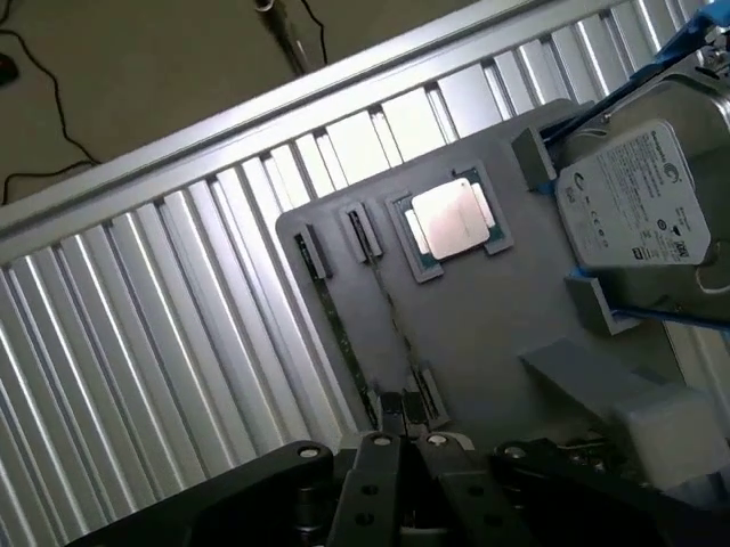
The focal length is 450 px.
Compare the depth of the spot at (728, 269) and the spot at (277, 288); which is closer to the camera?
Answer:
The spot at (728, 269), I think.
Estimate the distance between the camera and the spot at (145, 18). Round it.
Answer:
Estimated at 112 centimetres.
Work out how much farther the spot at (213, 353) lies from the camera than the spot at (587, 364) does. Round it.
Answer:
By about 8 centimetres.
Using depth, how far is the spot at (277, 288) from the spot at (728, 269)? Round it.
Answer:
About 24 centimetres, straight-line.
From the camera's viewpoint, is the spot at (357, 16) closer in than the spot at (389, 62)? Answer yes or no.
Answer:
no
